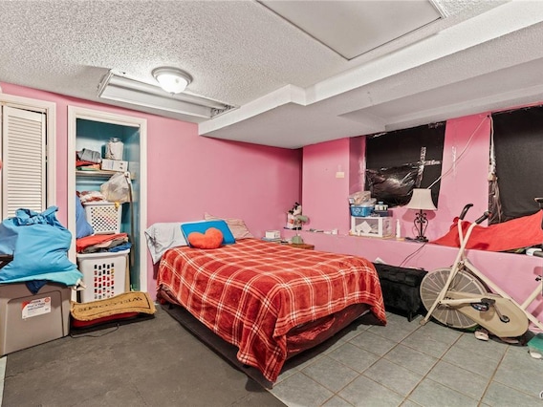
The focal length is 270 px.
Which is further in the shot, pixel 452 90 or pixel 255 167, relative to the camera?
pixel 255 167

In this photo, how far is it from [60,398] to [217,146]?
316 cm

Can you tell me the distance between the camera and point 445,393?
1.77 metres

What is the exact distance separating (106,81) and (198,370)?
8.35ft

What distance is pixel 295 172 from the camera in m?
5.12

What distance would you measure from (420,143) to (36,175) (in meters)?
4.41

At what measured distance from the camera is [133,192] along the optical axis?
3.47m

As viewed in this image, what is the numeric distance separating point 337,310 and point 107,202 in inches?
114

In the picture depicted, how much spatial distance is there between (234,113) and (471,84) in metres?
2.40

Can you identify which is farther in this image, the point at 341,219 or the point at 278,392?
the point at 341,219

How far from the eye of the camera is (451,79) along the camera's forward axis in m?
2.08

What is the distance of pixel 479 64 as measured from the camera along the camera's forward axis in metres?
1.88

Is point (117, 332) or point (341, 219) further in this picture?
point (341, 219)

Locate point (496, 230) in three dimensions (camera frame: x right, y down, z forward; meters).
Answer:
(2.34, 0.28, 2.85)

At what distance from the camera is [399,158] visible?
377 centimetres

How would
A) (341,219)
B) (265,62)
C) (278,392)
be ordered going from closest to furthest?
(278,392), (265,62), (341,219)

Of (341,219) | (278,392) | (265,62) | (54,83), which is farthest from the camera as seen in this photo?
(341,219)

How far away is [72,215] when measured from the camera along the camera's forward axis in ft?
9.31

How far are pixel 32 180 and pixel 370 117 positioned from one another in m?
3.75

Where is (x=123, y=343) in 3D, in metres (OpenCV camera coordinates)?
(-1.29, 1.22, 2.34)

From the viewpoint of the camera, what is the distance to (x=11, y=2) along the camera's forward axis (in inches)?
58.3

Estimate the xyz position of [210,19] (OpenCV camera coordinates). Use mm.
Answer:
(-366, -1110, 1626)

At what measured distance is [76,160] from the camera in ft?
10.2
